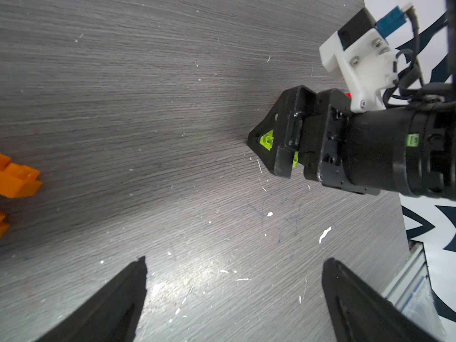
- how far is the orange-and-blue lego at x=16, y=184 off the gripper centerline, left or right?
- left: 0.117 metres
- How much does the wrist need to advance for the fingertips to be even with the orange-and-blue lego at x=16, y=184?
- 0.026 metres
- How big a vertical shift, in the gripper frame, aims the gripper at the orange-and-blue lego at x=16, y=184?
- up: 0.032 metres
